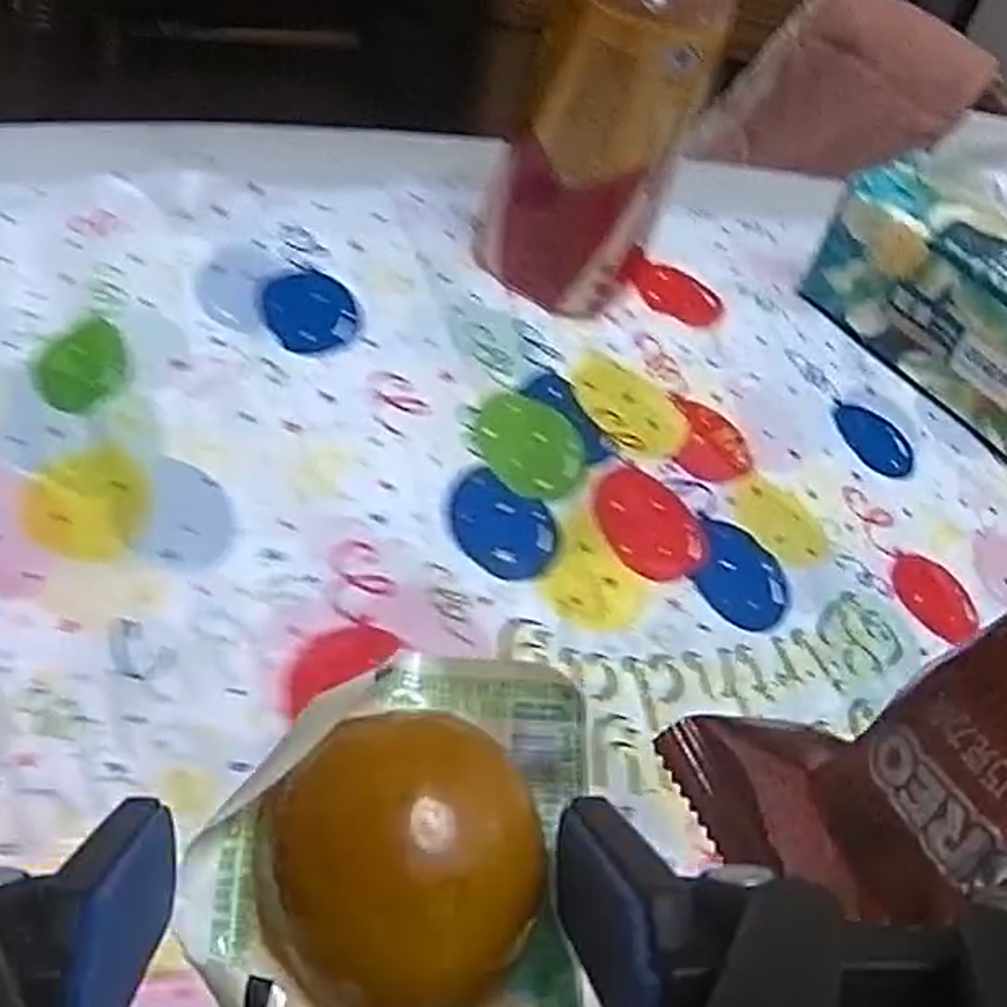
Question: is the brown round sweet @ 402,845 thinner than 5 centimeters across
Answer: Yes.

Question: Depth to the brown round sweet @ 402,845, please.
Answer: Around 0.141 meters.

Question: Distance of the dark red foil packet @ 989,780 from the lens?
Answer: Around 0.159 meters.

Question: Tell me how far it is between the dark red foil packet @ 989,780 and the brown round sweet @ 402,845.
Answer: Around 0.088 meters.

